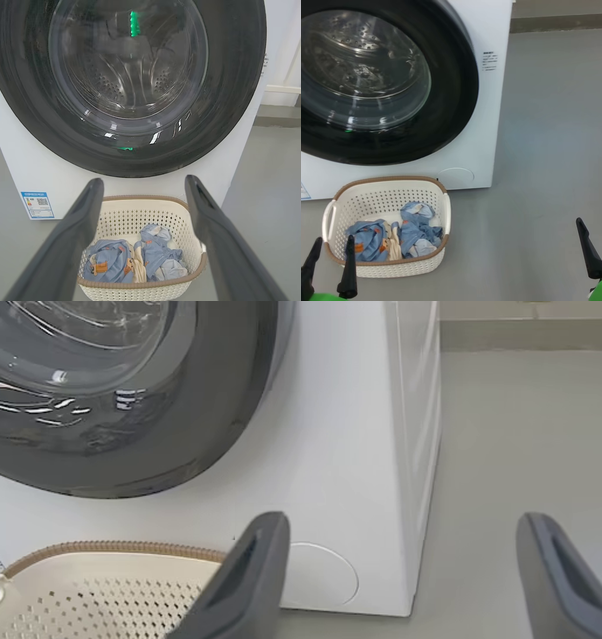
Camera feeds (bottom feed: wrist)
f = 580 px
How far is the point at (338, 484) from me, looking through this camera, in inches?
20.8 in.
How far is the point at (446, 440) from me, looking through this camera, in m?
It's roughly 0.911 m from the lens.
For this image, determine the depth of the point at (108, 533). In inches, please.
Depth: 25.9 in.
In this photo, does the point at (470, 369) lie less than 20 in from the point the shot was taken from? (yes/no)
No
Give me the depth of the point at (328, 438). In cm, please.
The camera is 49.9 cm from the point at (328, 438).
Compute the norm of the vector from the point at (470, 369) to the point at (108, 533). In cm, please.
Best guess: 73.8 cm.
